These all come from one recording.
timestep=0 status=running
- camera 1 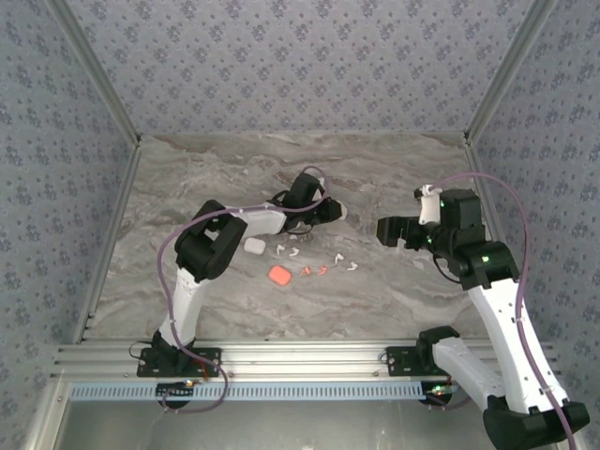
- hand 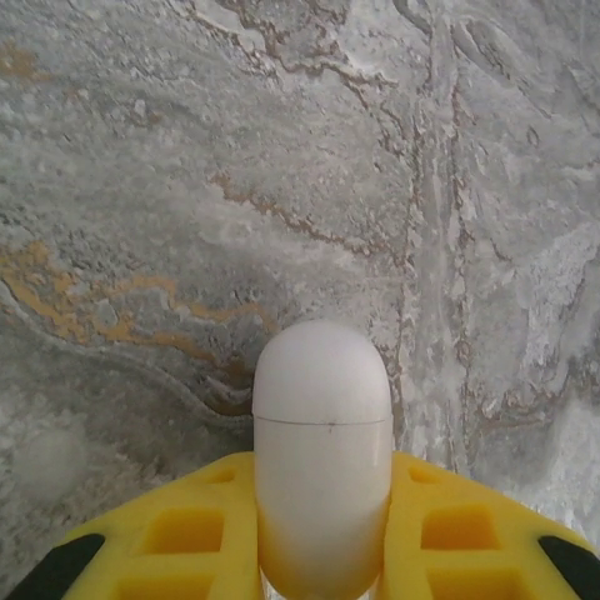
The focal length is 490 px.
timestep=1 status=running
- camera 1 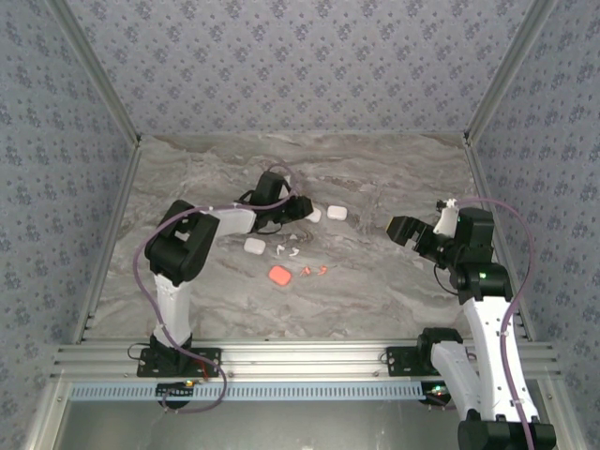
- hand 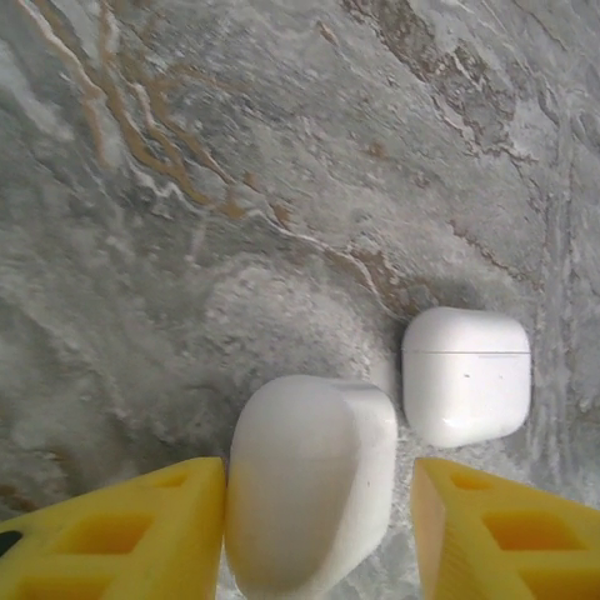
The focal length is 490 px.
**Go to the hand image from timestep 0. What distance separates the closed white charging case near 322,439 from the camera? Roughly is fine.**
From where the picture was taken, the closed white charging case near 322,439 is about 0.07 m away.

